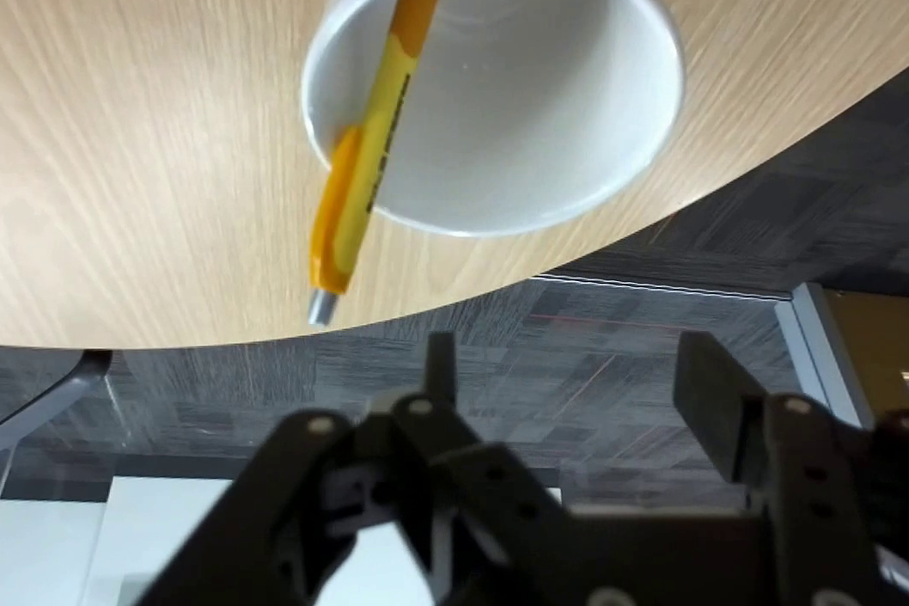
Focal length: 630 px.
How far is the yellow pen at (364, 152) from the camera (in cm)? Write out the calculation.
Real size ≈ 1.3 cm
Edges: (337, 143), (386, 159)
Size in the image = √((386 - 337)² + (159 - 143)²) = 52 px
Depth = focal length · real size / size in the image = 630 · 1.3 / 52 = 15.8 cm
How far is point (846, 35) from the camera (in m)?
0.246
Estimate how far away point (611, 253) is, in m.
1.572
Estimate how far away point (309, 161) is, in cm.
29.2
